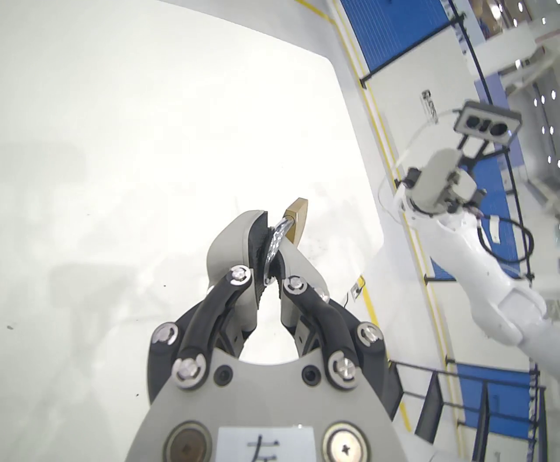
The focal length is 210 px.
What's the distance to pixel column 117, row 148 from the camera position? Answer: 21.9 cm
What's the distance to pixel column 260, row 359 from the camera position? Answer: 31.1 cm
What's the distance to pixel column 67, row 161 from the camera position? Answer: 18.9 cm
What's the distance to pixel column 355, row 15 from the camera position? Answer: 234.3 cm
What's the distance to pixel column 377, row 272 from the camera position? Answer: 220.5 cm
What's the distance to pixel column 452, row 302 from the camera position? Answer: 296.2 cm
